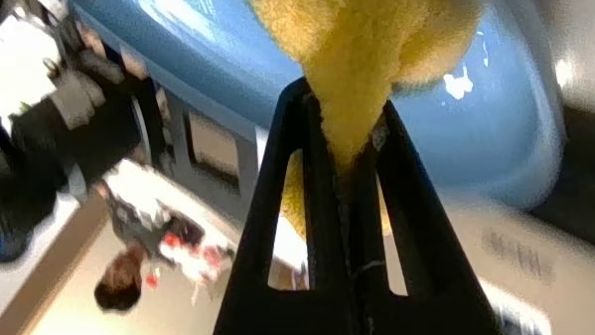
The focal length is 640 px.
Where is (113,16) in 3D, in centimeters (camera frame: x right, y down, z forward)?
(-7.4, -6.1, 25.0)

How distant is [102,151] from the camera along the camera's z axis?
1.560ft

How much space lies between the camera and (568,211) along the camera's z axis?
36.9cm

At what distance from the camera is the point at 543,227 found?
1.192ft

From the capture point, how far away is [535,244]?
35.8 cm

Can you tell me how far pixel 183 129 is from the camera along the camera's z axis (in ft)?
1.652

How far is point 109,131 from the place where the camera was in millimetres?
474

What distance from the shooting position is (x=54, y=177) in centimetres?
44.3

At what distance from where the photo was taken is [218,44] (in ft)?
0.825

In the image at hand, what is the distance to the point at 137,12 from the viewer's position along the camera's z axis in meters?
0.250
